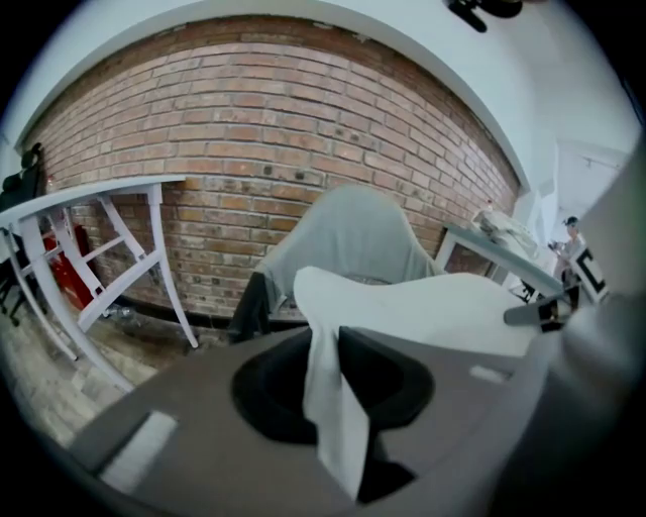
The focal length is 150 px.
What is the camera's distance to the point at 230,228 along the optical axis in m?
0.509

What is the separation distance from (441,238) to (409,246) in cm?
54.7

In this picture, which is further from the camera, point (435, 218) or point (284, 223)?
point (435, 218)

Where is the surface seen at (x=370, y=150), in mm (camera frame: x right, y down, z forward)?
(174, -385, 493)

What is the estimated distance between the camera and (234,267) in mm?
575

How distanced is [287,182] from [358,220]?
0.284 meters

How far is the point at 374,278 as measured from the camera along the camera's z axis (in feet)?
1.532

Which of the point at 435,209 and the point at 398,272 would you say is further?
the point at 435,209

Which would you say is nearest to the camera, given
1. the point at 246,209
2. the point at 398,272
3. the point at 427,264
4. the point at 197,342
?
the point at 427,264

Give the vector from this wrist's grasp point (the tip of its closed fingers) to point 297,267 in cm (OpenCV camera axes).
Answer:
(-6.8, -2.4, 22.3)

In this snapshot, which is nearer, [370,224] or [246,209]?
[370,224]

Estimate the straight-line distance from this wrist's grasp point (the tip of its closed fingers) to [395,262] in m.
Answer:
0.389

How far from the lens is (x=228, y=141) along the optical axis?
0.385m

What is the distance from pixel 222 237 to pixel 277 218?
0.743 feet

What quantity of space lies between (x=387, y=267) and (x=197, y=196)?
2.268 ft

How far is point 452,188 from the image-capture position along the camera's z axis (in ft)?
2.072

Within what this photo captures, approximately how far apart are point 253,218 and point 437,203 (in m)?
0.852

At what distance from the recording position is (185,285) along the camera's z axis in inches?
21.82

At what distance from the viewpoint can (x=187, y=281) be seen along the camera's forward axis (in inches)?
21.60

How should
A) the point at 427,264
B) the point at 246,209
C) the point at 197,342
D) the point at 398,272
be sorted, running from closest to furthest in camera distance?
1. the point at 427,264
2. the point at 398,272
3. the point at 246,209
4. the point at 197,342

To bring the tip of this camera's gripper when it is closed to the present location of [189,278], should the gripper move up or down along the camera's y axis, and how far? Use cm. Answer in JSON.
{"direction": "down", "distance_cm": 5.7}

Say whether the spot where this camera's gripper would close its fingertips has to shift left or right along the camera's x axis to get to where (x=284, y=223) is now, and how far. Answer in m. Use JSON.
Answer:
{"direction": "left", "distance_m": 0.158}

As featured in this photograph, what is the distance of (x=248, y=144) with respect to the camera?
40.7 cm

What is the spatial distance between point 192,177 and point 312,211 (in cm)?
46.9

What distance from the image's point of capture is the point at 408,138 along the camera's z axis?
0.492m

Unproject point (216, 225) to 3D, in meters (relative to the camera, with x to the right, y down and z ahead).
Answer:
(-0.401, -0.104, 0.492)

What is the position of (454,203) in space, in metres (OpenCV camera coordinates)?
(0.728, -0.281, 0.675)
